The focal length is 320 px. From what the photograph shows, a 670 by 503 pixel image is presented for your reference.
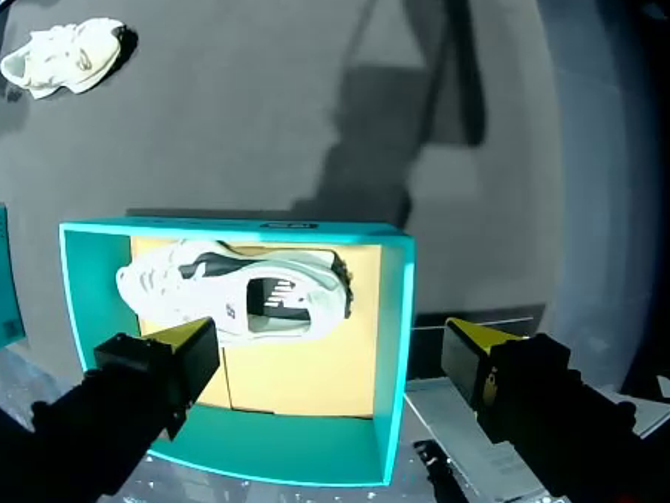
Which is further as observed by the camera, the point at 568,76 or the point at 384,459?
the point at 568,76

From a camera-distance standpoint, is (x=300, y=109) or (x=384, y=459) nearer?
(x=384, y=459)

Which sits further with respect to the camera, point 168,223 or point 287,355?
point 287,355

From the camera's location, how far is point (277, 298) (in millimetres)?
349

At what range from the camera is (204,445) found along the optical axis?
337 millimetres

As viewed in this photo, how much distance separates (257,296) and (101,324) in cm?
22.7

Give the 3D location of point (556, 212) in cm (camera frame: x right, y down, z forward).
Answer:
(32.5, -4.7, 37.8)

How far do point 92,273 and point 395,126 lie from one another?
43.1cm

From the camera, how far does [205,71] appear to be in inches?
13.80

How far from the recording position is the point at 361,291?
0.40 m

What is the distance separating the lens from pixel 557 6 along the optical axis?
31.4 centimetres

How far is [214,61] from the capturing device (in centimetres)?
34.8

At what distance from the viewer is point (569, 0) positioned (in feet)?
1.01

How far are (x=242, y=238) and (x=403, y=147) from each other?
23.1 centimetres

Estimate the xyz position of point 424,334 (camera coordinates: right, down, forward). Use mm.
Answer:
(120, 116, 408)

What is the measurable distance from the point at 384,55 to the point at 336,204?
205 mm

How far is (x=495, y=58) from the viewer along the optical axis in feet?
1.12

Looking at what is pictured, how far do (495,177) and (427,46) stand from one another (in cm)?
20.0

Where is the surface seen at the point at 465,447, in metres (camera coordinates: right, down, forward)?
(0.109, 0.174, 0.217)

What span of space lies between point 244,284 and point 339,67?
28.5 centimetres

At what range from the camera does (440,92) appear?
352 mm
